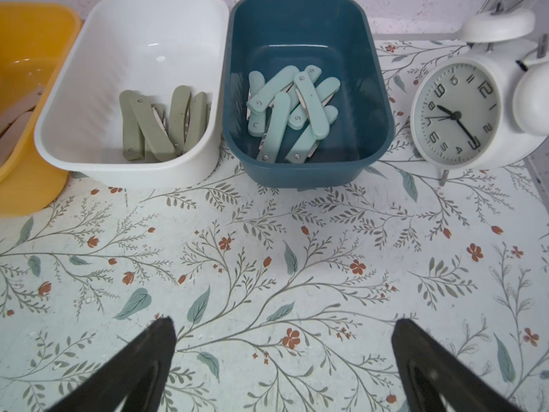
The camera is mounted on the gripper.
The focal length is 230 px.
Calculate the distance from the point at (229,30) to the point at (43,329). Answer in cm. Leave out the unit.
33.7
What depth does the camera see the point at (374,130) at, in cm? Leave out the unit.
24.3
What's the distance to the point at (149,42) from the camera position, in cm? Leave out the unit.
33.7
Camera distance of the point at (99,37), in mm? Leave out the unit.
285
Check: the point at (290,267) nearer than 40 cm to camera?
Yes
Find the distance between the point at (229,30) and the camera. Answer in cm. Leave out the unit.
26.4
